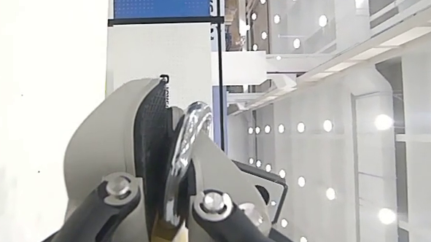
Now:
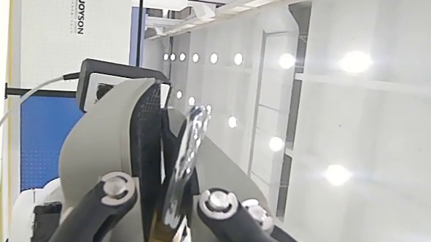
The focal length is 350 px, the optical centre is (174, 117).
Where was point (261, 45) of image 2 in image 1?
[351, 109]
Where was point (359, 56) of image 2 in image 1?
out of view
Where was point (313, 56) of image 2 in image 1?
[414, 114]
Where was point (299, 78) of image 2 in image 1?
[401, 139]
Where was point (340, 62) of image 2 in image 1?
out of view
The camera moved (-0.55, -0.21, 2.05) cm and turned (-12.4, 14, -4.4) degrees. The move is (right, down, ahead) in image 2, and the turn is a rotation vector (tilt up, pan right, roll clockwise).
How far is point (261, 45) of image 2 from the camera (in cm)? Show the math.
In image 1: (351, 109)
Lens distortion: small
Without the rotation = (351, 109) rotated by (12.4, -14, 4.4) degrees = (259, 45)
Parallax in x = 259 - 261 = -2 px, too small to triangulate
Depth by eye ≈ 990.0 cm
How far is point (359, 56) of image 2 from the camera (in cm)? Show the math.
In image 1: out of view, so can't triangulate
Depth by eye ≈ 782.2 cm
